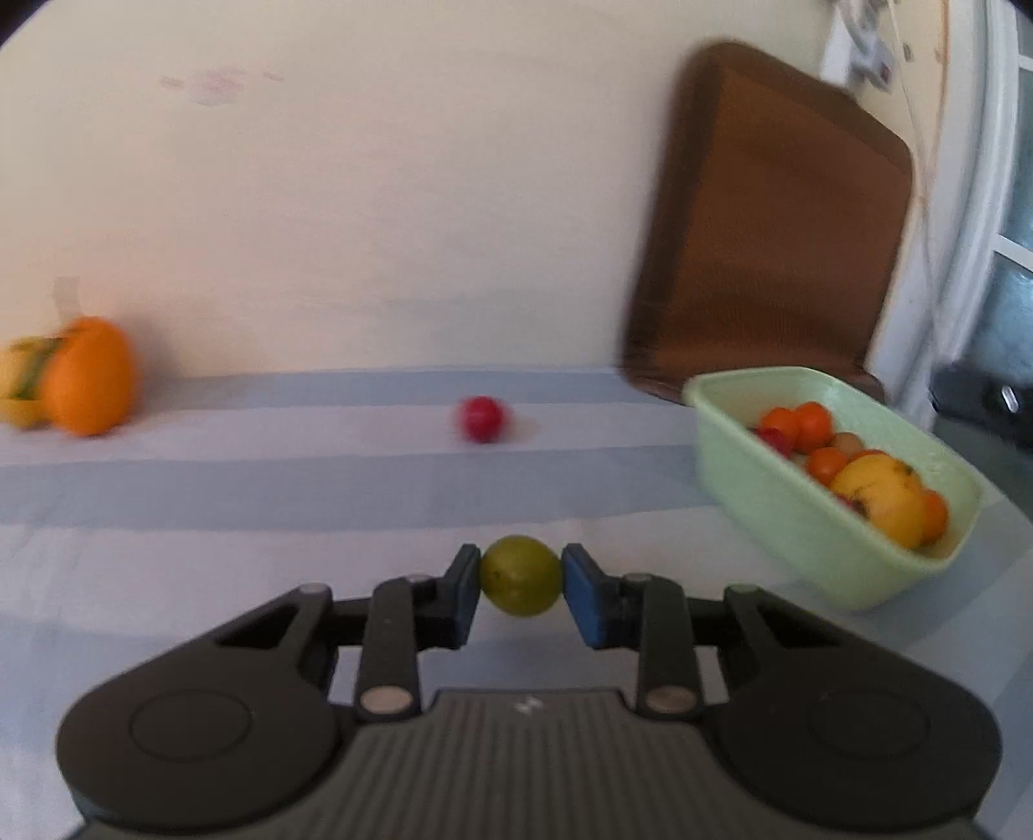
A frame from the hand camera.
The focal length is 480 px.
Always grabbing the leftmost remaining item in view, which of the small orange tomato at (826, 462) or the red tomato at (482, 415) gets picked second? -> The small orange tomato.
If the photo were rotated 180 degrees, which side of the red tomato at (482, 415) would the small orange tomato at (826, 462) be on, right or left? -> Left.
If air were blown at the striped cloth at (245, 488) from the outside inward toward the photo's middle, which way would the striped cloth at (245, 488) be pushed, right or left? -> Right.
